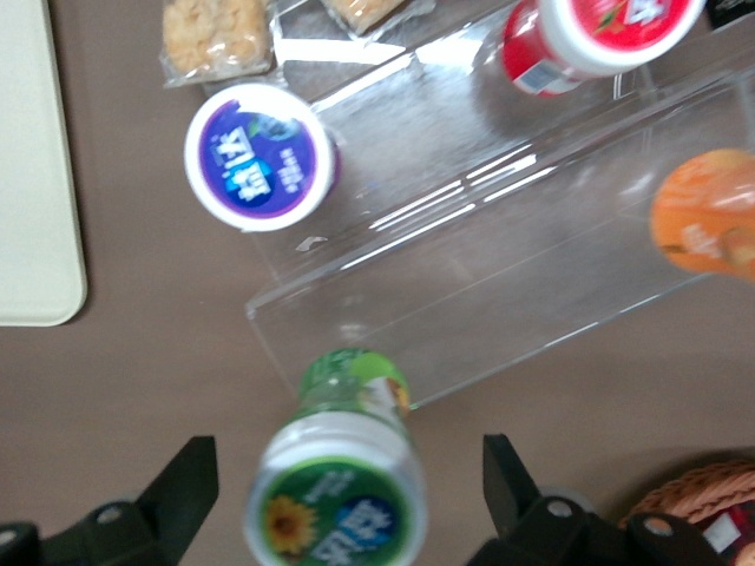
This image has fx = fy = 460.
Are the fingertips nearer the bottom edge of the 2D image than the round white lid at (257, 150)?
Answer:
Yes.
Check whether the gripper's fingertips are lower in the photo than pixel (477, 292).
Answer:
Yes.
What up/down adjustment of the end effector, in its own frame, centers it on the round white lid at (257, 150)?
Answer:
Move 10.0 centimeters up.
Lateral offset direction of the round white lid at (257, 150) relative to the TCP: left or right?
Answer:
The answer is left.
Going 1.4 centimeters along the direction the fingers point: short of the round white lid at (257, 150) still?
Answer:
yes
